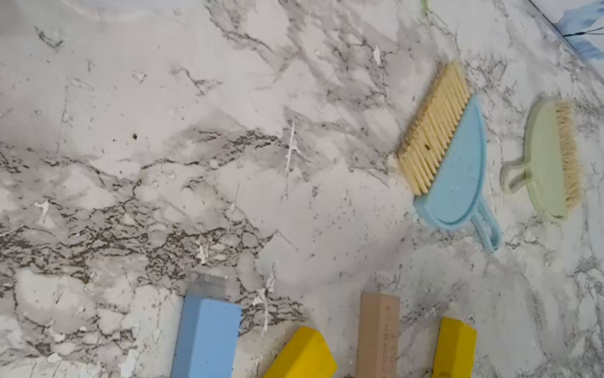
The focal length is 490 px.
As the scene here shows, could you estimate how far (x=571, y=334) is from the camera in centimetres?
67.1

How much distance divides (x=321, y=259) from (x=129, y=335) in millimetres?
147

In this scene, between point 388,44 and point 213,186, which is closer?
point 213,186

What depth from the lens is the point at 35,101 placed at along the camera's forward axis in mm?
195

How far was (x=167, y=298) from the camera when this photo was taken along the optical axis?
250 mm

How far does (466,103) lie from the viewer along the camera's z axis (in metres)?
0.473

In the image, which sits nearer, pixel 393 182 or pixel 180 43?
pixel 180 43

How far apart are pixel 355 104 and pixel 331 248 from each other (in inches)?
3.80

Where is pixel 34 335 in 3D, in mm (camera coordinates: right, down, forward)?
(-115, 61, 196)

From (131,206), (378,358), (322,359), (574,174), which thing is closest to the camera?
(131,206)

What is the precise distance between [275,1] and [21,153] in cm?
18.5

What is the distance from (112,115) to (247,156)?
0.091 m

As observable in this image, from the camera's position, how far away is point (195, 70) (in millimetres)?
263

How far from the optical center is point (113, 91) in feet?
0.738

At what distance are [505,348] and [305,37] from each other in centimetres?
36.1

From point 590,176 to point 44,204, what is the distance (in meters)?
0.692

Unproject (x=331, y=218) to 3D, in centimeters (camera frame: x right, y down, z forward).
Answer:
(1.5, 1.8, 35.1)

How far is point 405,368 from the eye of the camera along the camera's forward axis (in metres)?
0.417

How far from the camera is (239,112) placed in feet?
0.948

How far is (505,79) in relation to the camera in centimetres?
55.5

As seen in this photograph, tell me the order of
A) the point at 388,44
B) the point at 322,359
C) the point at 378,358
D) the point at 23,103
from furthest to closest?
the point at 388,44
the point at 378,358
the point at 322,359
the point at 23,103

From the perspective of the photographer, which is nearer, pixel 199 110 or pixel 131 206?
pixel 131 206

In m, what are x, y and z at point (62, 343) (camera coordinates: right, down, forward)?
(-0.107, 0.066, 0.206)
